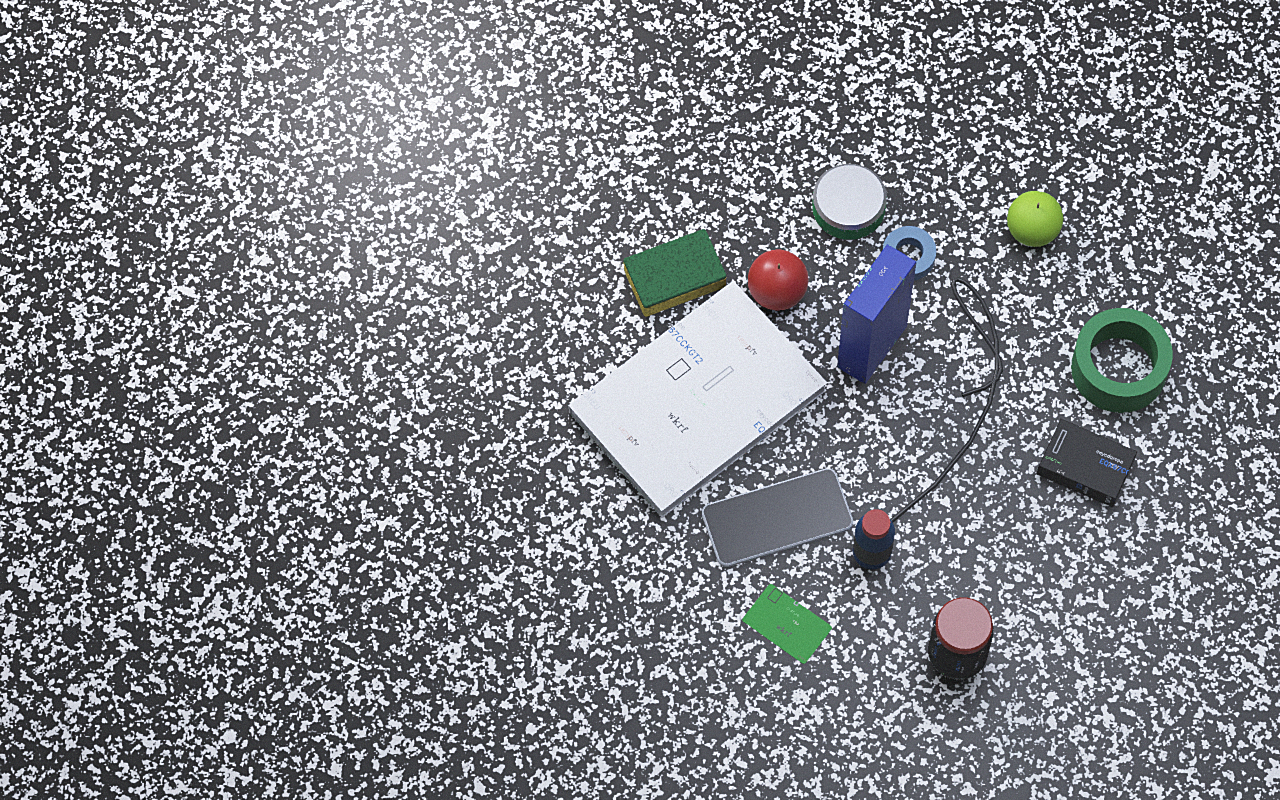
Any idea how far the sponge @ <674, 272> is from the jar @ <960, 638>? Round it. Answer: 2 ft.
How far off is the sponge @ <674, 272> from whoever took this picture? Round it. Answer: 12 ft.
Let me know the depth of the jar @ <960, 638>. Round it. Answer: 11 ft.
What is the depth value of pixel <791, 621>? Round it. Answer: 12 ft.
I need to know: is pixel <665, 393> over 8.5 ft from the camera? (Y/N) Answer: Y.
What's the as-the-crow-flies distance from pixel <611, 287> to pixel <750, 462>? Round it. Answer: 1 ft.
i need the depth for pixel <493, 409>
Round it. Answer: 12 ft.
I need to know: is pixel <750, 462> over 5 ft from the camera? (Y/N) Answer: Y.
